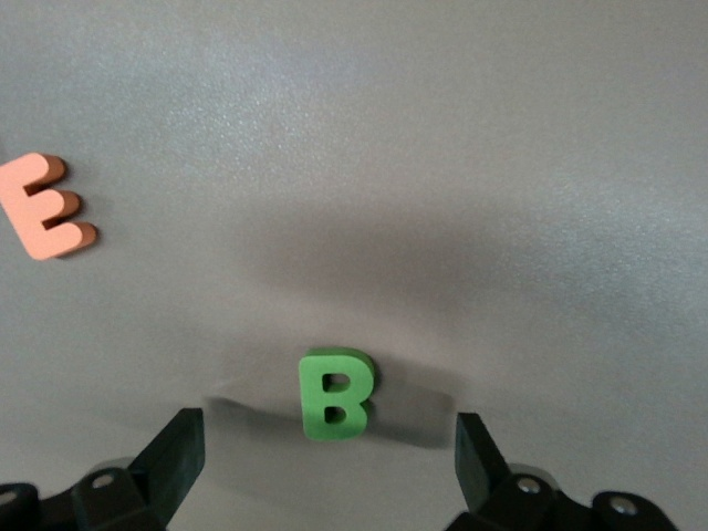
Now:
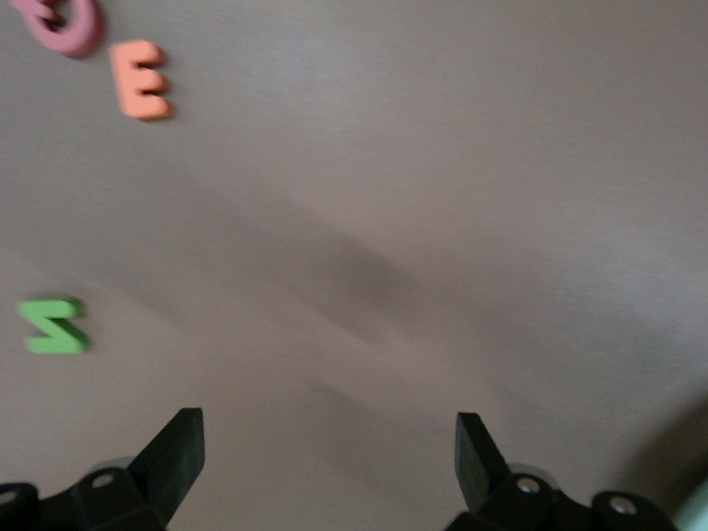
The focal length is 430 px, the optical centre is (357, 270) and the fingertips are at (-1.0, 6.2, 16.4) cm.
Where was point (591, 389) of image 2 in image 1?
out of view
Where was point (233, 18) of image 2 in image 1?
[147, 91]
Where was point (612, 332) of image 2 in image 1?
out of view
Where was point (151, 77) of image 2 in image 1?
[52, 201]
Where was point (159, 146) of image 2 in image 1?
[91, 285]
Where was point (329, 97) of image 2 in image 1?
[303, 161]
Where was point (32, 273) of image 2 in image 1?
out of view
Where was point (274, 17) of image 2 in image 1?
[203, 74]
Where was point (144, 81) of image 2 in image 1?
[44, 208]
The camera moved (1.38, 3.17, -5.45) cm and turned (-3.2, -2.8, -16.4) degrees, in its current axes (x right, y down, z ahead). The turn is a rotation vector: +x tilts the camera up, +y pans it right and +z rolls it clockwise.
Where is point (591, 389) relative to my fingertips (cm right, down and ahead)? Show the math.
In image 1: out of view, so can't triangulate
Depth by eye: about 20.6 cm
Right of the camera = (x - centre x) * depth / focal length = (591 - 357) * 20.6 / 430 = 11.2 cm
Down from the camera = (y - centre y) * depth / focal length = (389 - 270) * 20.6 / 430 = 5.7 cm
Offset = (right, down, depth) - fingertips = (11.2, 5.7, 20.6) - (-1.0, 6.2, 16.4) = (12.2, -0.5, 4.2) cm
Between the fingers? no
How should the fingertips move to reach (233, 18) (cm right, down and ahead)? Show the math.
In image 1: (147, 91)
Lens distortion: small
With the camera's turn undone = (147, 91) rotated by (3.2, 2.8, 16.4) degrees = (229, 16)
Shift in x = 229 - 233 = -4 px, too small to triangulate
Depth by eye: about 19.0 cm
Right of the camera: about -5.5 cm
Down from the camera: about -11.3 cm
Offset = (right, down, depth) - fingertips = (-5.5, -11.3, 19.0) - (-1.0, 6.2, 16.4) = (-4.5, -17.5, 2.6) cm
Between the fingers? no
